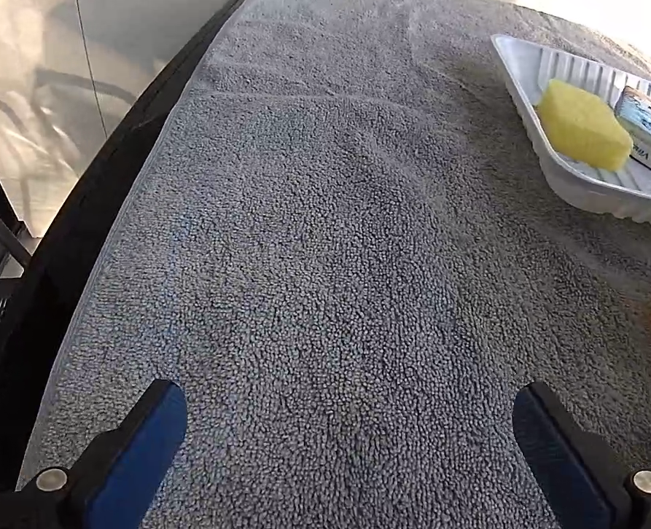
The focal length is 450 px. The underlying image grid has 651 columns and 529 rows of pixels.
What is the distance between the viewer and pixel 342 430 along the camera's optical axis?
0.140 m

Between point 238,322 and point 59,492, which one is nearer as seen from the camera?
point 59,492

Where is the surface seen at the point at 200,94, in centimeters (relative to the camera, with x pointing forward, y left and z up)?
(26.6, 8.1, 10.8)

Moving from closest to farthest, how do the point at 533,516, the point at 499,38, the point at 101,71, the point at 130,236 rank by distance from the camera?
1. the point at 533,516
2. the point at 130,236
3. the point at 499,38
4. the point at 101,71

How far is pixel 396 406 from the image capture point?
0.147 metres

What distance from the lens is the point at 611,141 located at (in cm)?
23.2

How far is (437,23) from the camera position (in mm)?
392

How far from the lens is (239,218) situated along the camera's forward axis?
0.652ft

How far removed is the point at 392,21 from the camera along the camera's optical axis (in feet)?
1.249

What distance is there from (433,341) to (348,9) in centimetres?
36.5

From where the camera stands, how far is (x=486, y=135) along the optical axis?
0.259 metres

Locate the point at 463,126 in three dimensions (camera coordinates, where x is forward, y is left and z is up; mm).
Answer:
(261, -85, 86)

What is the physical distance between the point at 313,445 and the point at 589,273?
148 millimetres

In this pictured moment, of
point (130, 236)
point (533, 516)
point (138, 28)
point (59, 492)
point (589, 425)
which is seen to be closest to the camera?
point (59, 492)

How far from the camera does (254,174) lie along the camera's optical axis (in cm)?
21.8

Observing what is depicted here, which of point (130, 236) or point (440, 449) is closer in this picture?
point (440, 449)

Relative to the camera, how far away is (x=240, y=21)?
0.359 m

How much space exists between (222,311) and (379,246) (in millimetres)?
72

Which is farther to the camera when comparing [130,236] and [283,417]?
[130,236]

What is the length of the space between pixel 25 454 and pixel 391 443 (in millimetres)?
130

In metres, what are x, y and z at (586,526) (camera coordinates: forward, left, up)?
(0.064, -0.049, -0.050)

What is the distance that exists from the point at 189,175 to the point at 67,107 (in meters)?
0.759

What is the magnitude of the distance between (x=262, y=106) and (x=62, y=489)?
22.8cm
